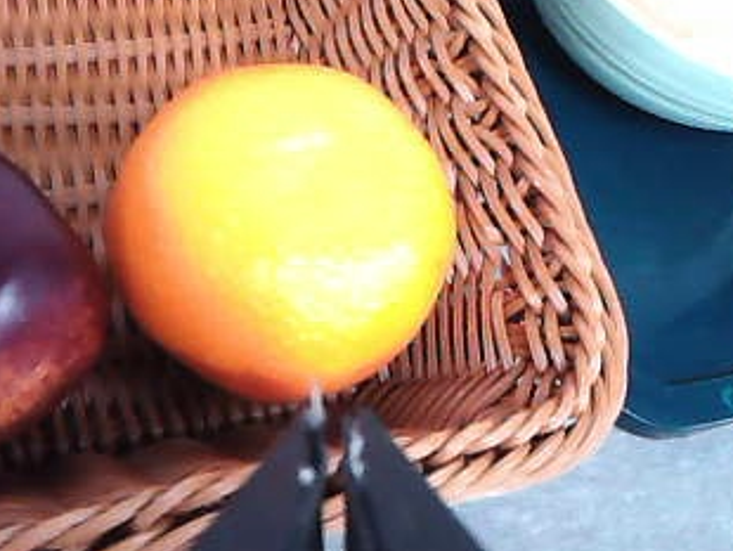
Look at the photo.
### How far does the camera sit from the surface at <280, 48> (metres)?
0.310 metres

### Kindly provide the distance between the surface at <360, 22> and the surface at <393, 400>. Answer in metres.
0.106 metres

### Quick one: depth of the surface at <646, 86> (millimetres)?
308 millimetres

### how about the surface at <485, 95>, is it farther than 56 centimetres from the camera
no

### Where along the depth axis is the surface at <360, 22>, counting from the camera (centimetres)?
29.2 centimetres

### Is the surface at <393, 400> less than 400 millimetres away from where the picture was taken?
yes

